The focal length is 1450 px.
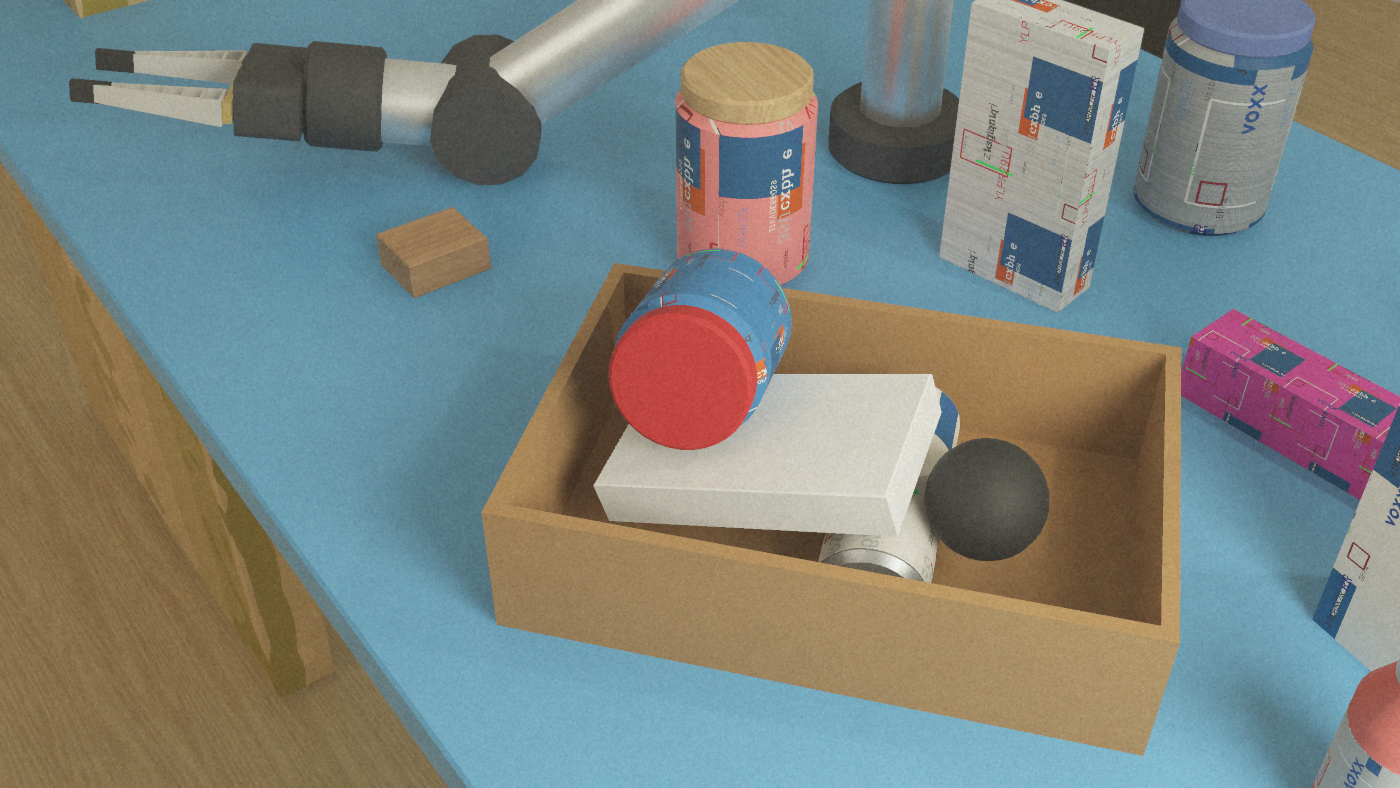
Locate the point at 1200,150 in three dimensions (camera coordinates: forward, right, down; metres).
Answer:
(0.903, 0.313, -0.152)

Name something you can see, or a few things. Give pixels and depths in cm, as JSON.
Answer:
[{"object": "block", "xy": [433, 252], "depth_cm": 88.6}, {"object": "box", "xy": [1037, 144], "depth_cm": 82.9}]

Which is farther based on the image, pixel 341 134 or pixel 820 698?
pixel 341 134

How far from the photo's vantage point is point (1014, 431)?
0.78 metres

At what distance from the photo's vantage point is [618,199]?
979mm

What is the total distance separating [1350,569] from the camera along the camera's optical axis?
2.159ft

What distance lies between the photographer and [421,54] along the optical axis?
114.2 cm

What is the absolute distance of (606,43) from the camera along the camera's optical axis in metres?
0.94

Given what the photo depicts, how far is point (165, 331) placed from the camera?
86.6cm

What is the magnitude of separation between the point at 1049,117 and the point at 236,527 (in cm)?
108.0

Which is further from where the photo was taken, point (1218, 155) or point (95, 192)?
point (95, 192)

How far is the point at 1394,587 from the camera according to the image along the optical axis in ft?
2.09

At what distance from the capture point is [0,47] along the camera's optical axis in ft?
3.78

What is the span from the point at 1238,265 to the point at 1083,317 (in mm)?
123

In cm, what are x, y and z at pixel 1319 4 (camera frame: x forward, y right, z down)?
(326.6, 139.9, -88.0)

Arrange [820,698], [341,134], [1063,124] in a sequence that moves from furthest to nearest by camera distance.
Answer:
[341,134] > [1063,124] > [820,698]

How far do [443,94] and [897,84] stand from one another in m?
0.30

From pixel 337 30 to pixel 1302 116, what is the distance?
227.4 centimetres
